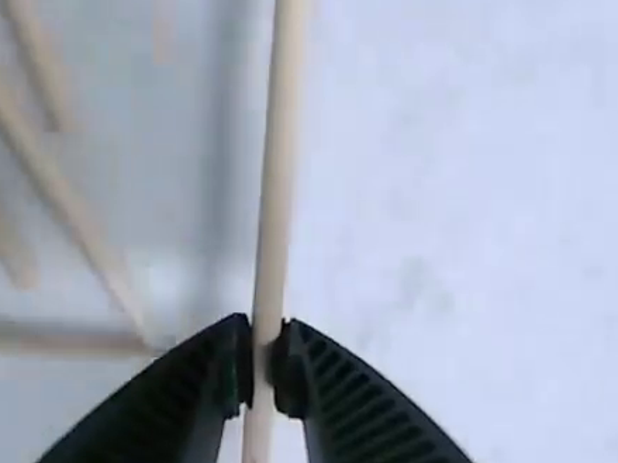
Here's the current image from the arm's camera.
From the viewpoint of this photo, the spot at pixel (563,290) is 14.7 cm away.
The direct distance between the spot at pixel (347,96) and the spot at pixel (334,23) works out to 1.4 cm.
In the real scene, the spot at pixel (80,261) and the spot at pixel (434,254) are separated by 8.1 cm, point to point.
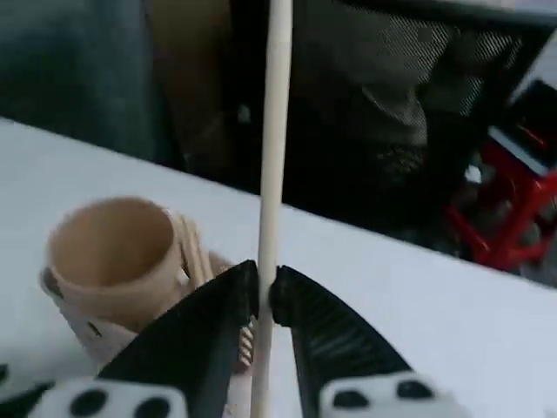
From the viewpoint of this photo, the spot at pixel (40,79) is 83.4 cm away.
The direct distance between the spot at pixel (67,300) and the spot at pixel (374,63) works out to 58.7 cm.
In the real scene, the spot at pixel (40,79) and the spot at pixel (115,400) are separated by 95.8 cm, point to point.
